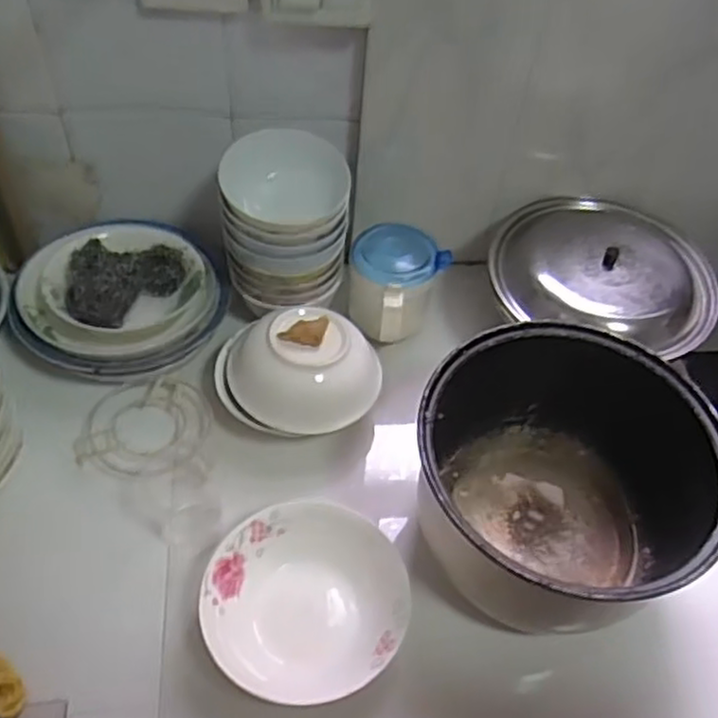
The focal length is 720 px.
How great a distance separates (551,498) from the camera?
64.2cm

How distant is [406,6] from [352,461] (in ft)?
1.29

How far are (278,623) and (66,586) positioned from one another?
0.578 ft

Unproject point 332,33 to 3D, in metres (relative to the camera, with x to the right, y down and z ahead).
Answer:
(-0.021, -0.275, 0.625)

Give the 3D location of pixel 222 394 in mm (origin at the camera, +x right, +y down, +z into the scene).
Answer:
(-122, 32, 654)

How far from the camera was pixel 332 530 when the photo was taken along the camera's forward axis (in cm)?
57.7

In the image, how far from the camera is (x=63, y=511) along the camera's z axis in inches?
24.65

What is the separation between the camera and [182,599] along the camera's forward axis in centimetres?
57.6

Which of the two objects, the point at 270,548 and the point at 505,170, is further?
the point at 505,170

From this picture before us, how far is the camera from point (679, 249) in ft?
2.40

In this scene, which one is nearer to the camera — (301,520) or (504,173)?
(301,520)

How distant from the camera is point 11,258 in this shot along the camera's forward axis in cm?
75.1

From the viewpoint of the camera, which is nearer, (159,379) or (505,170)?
(159,379)

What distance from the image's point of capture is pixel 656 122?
2.420 feet

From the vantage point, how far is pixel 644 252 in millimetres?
714

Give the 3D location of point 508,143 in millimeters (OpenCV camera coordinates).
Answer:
(152, -218, 733)

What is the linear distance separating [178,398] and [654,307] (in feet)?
1.50

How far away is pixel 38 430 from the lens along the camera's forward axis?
2.172ft

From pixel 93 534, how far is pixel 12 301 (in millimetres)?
232

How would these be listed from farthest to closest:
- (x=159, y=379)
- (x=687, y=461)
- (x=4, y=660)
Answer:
(x=159, y=379), (x=687, y=461), (x=4, y=660)

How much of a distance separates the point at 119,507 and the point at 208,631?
15.3cm

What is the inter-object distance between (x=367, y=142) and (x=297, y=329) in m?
0.22

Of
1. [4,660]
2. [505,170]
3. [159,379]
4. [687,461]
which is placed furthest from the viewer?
[505,170]
